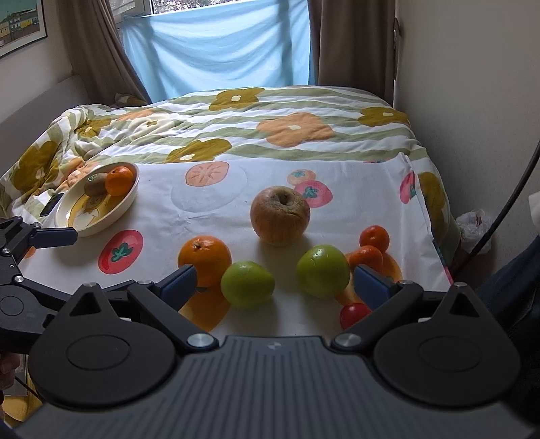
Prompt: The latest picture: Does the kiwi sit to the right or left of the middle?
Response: Left

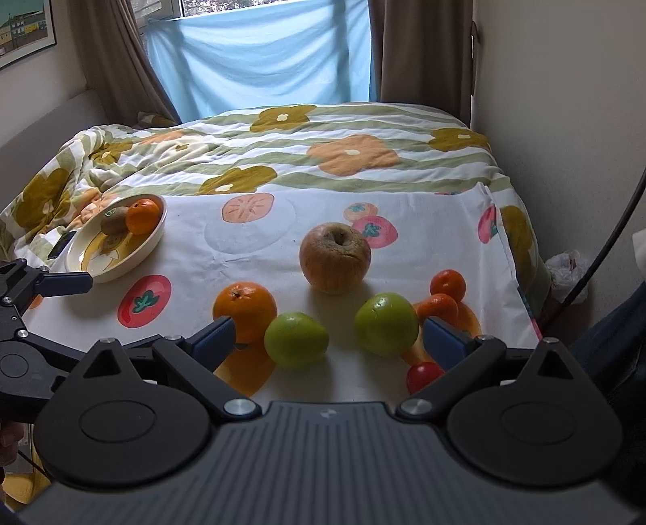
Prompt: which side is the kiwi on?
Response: Left

